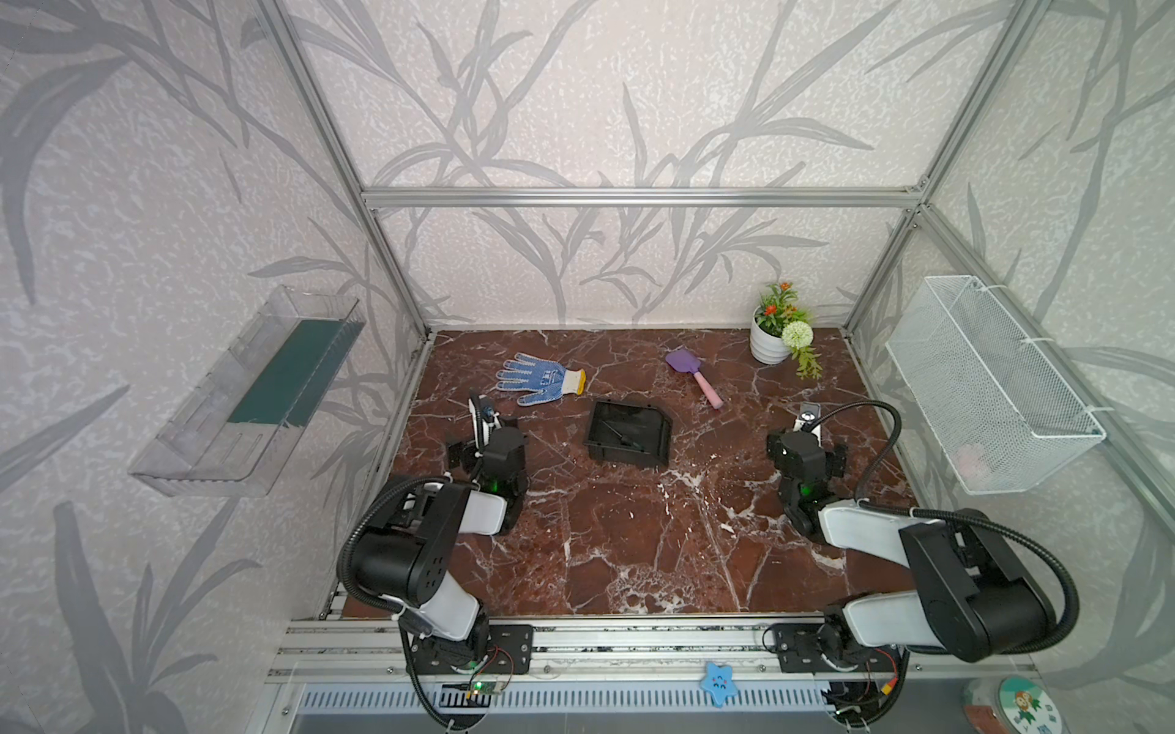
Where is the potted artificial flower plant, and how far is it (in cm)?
(783, 329), 103.6 cm
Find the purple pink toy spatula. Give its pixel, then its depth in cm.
(680, 358), 116.9 cm
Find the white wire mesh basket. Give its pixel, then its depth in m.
(1005, 419), 0.643 m
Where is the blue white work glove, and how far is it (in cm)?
(543, 381), 111.7 cm
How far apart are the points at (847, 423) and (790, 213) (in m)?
0.50
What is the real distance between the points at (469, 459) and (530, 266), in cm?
52.3
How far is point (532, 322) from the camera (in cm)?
126.7
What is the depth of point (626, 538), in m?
0.88
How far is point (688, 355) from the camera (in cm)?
117.1
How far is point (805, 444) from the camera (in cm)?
71.9
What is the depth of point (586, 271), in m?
1.15
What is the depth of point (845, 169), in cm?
94.5
